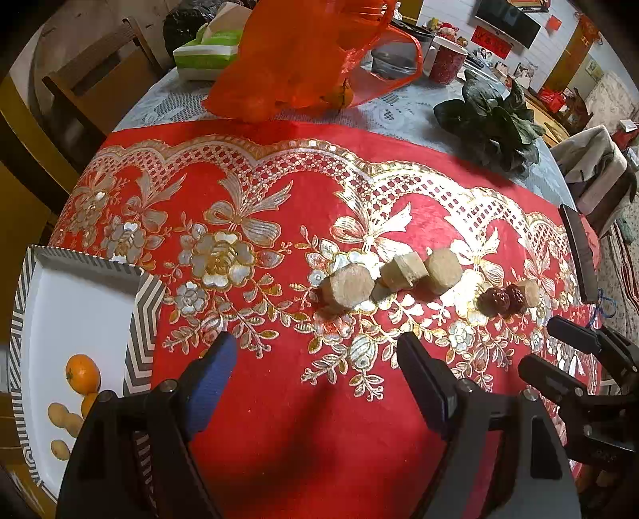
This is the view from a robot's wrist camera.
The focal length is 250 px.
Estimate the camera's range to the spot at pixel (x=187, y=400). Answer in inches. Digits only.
2.6
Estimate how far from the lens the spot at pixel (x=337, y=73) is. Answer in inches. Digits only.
5.7
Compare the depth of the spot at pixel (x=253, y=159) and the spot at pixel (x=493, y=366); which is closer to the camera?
spot at pixel (x=493, y=366)
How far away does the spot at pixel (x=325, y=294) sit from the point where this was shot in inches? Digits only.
6.4
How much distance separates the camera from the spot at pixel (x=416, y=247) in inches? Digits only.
7.5
